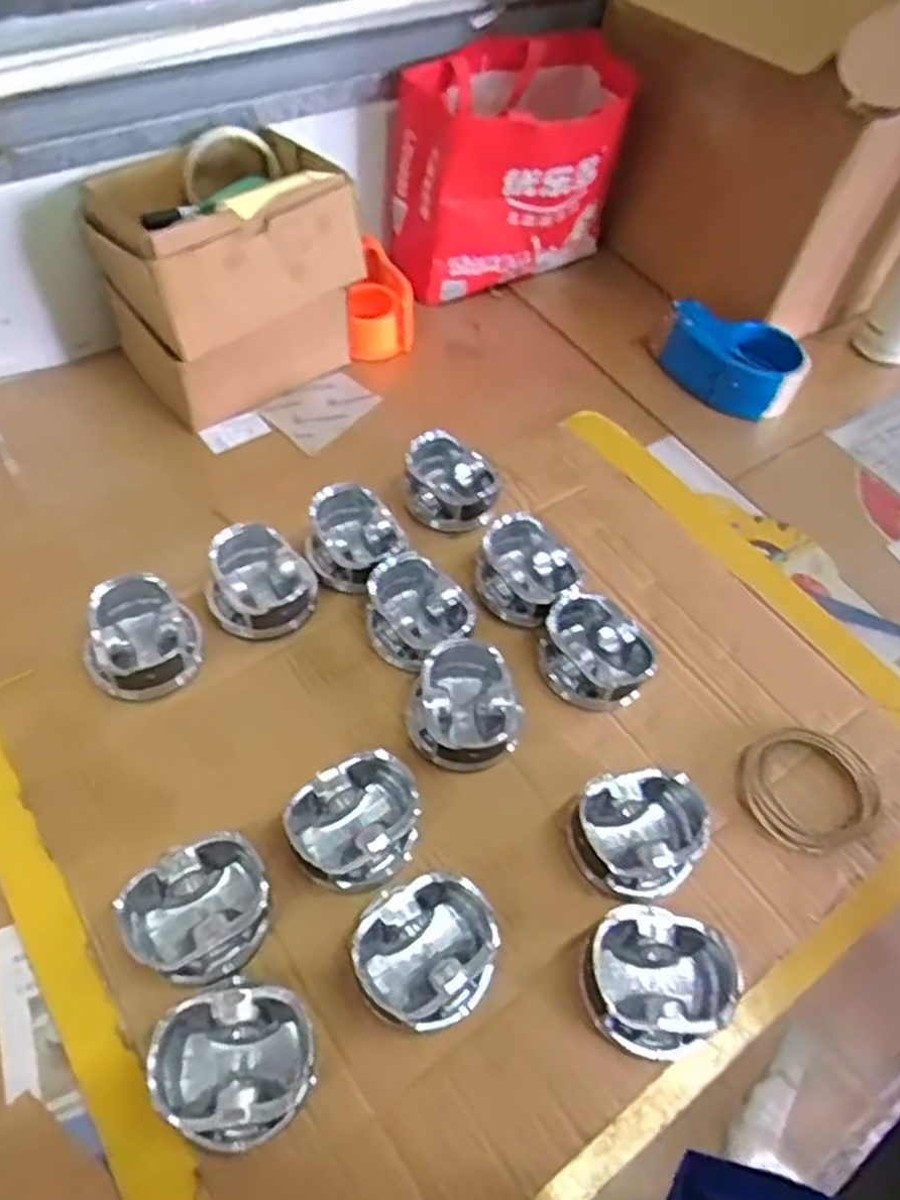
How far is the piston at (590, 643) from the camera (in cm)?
61.9
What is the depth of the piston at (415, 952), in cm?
48.2
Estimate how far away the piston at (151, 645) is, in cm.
59.2
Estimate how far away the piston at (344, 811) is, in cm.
52.6
